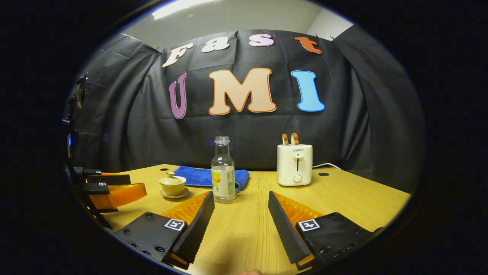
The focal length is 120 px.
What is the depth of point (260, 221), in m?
0.210
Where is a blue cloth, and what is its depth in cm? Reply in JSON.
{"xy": [197, 176], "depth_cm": 45.7}
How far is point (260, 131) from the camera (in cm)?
62.3
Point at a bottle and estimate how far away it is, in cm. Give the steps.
Position in the image: (222, 161)
Edge pixels: (211, 170), (234, 168)
Span in the image = √((234 − 211)² + (170 − 168)²) = 23 px
Real span ≈ 5.9 cm
Depth = focal length × real span / span in the image = 120 × 5.9 / 23 = 30.8 cm
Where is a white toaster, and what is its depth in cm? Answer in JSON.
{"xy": [294, 162], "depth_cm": 38.2}
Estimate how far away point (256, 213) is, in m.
0.247
